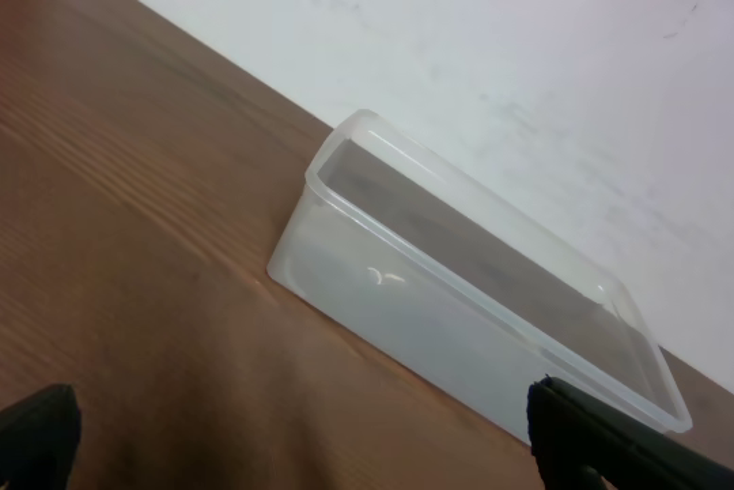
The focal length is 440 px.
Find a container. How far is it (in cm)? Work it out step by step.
Location: (411, 253)
Edge pixels: (306, 184), (678, 431)
Size in pixels = sqrt((678 - 306)^2 + (431 - 184)^2) = 447 px
Actual size: about 29.5 cm
Depth = focal length * actual size / size in pixels = 440 * 29.5 / 447 = 29.0 cm
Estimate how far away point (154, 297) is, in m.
0.284
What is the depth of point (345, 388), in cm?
30.6
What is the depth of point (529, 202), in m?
0.576
